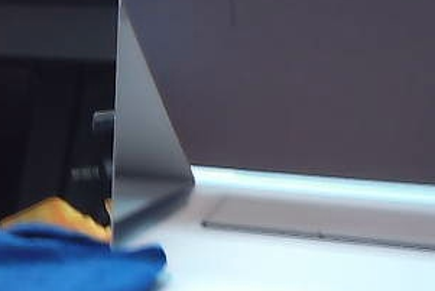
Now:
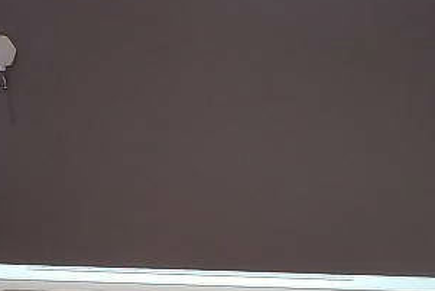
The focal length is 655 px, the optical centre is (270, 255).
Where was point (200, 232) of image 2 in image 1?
[414, 144]
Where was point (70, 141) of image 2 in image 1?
[288, 44]
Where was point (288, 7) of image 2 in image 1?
out of view
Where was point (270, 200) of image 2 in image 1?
out of view
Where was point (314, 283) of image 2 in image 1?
out of view
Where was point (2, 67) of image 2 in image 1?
out of view
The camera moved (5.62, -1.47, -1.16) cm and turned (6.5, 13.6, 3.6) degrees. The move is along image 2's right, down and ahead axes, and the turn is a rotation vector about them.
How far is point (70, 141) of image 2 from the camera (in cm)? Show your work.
In image 1: (288, 44)
Lens distortion: small
With the camera's turn undone = (288, 44) rotated by (-6.5, -13.6, -3.6) degrees = (121, 124)
Parallax in x = 121 - 70 = 51 px
Pixels from centre = 121 - 270 = -149 px
Depth = (focal length * move right - pixels from centre * move ahead) / parallax = (655 * 5.62 - (-149) * (-1.16)) / 51 = (3681.1 - 172.84) / 51 = 3508.26 / 51 = 68.8 cm
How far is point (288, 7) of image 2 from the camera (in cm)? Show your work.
In image 1: out of view, so can't triangulate
Estimated depth: about 65.7 cm
